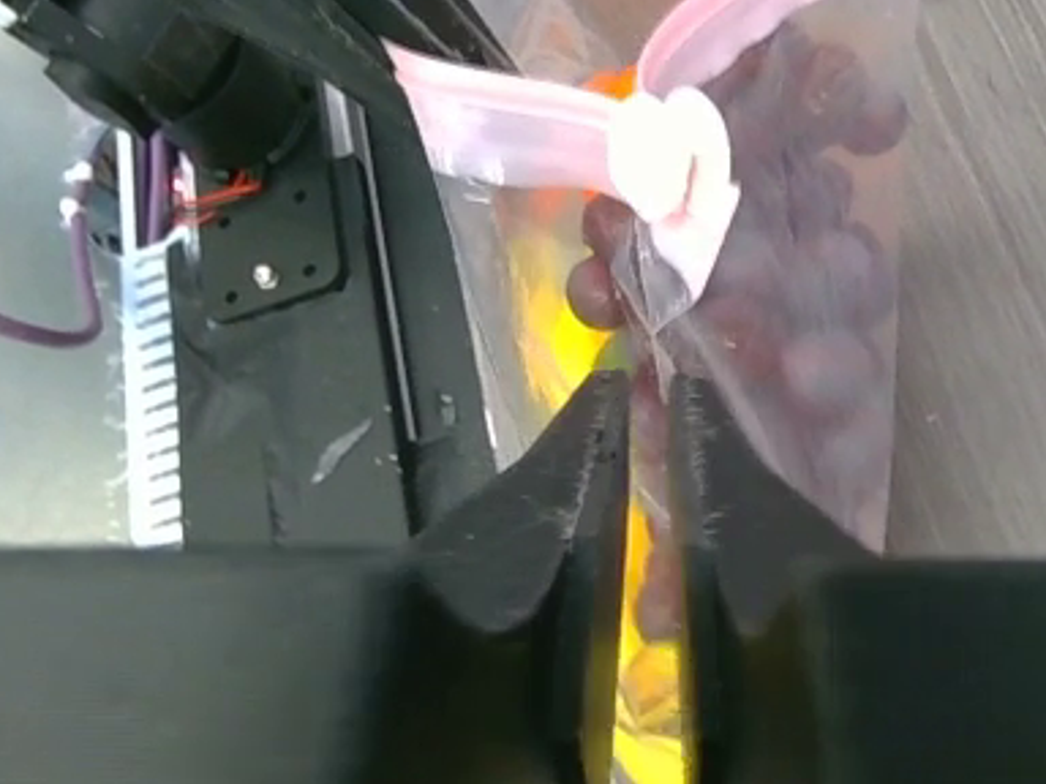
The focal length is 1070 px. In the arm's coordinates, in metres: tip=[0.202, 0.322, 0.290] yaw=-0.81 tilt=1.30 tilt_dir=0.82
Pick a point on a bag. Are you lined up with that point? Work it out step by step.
Bag: pixel (693, 161)
Where the gripper would land if it went straight down: (804, 620)
Error right in the picture ≈ 0.011 m (measured in the arm's xy plane; from this camera angle, the point appears left of the landing spot)
Error up in the picture ≈ 0.024 m
Picture right, in the arm's axes = (cos(yaw), sin(yaw)) = (cos(-0.81), sin(-0.81)) = (0.689, -0.724)
Picture up, in the arm's axes = (-sin(yaw), cos(yaw)) = (0.724, 0.689)
Move = error right × picture right + error up × picture up = 0.011 × (0.689, -0.724) + 0.024 × (0.724, 0.689) = (0.025, 0.009) m
Target = tip + move = (0.202, 0.322) + (0.025, 0.009) = (0.227, 0.331) m
Length of the move = √(0.025² + 0.009²) = 0.027 m
Lined up (within 0.02 m)? 0.027 ≥ 0.02, so no
